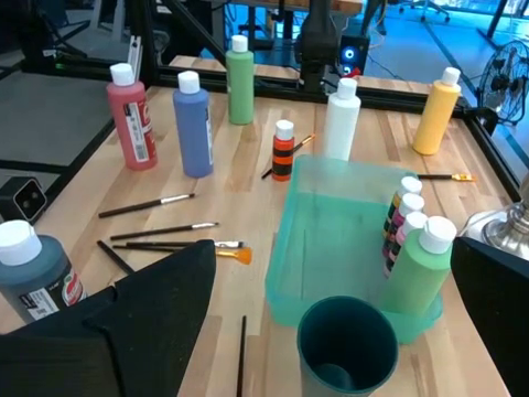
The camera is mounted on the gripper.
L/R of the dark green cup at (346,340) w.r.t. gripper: right
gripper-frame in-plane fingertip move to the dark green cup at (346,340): right by 2.6 centimetres; down by 19.7 centimetres
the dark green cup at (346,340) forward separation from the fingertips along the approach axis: 17.8 centimetres
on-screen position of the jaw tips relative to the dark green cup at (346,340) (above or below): above
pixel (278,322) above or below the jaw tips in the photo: below
